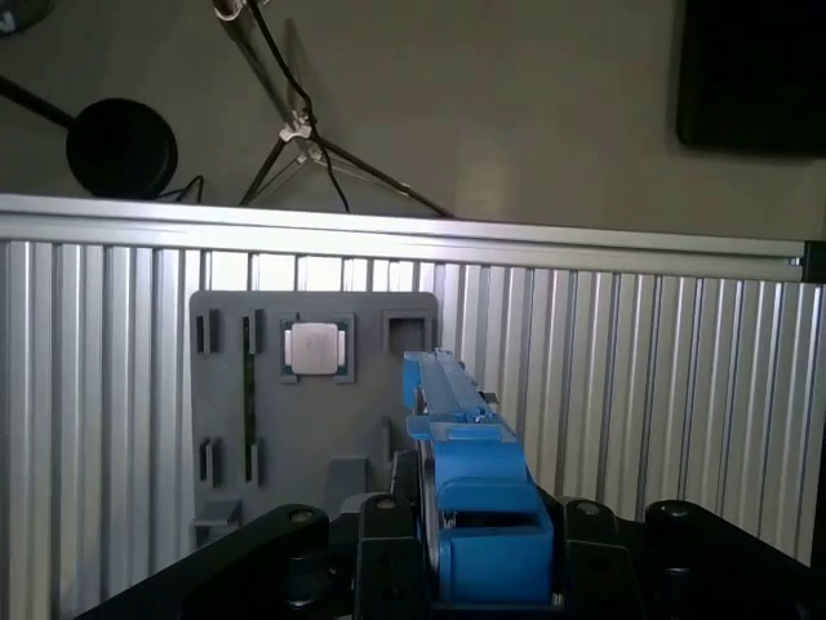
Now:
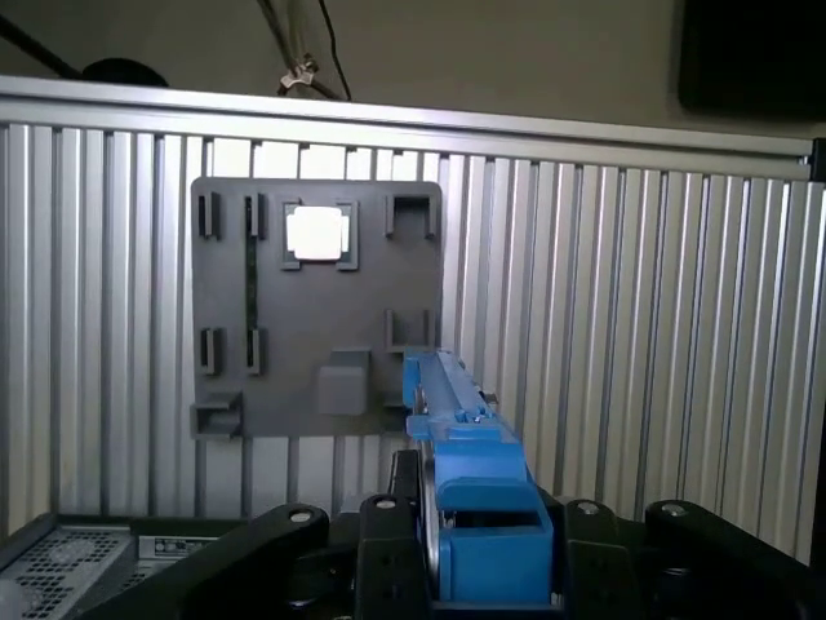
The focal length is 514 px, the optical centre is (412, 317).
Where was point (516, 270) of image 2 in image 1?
[512, 376]
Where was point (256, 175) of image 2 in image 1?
[254, 287]
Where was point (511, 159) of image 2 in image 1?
[506, 267]
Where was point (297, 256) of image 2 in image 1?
[294, 371]
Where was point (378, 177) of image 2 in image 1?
[375, 288]
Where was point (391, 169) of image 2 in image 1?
[388, 279]
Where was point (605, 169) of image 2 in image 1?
[600, 275]
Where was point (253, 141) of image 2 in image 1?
[250, 252]
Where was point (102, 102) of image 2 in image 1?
[101, 217]
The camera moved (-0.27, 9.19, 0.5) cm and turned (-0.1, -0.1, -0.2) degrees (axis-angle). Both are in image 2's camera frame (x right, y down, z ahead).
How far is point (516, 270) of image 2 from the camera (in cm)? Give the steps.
Same point in image 1: (512, 376)
Lens distortion: small
Corrected for the turn = (512, 376) rotated by (0.1, 0.1, 0.2) degrees = (513, 375)
Disparity in y = 375 - 270 = 105 px
Pixels from centre = 375 - 317 = 58 px
Depth = (focal length · move down - pixels from centre · move ahead) / disparity = (514 · 9.19 - 58 · 0.5) / 105 = (4723.66 - 29) / 105 = 4694.66 / 105 = 44.7 cm
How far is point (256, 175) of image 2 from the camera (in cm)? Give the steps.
Same point in image 1: (254, 287)
Lens distortion: small
Corrected for the turn = (254, 287) rotated by (0.1, 0.1, 0.2) degrees = (255, 286)
Disparity in y = 286 - 175 = 111 px
Pixels from centre = 286 - 317 = -31 px
Depth = (focal length · move down - pixels from centre · move ahead) / disparity = (514 · 9.19 - (-31) · 0.5) / 111 = (4723.66 - (-15.5)) / 111 = 4739.16 / 111 = 42.7 cm
